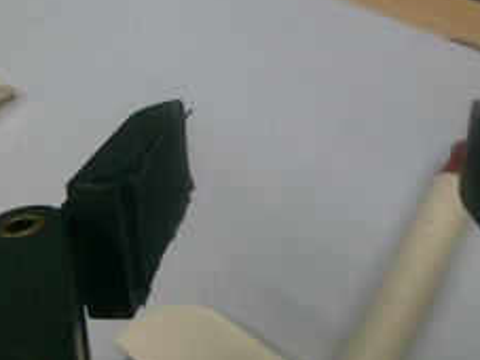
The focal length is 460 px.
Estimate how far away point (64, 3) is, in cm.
34.8
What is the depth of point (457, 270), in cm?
21.3
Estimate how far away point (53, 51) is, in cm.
30.9
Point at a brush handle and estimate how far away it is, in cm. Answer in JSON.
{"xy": [400, 303], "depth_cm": 18.5}
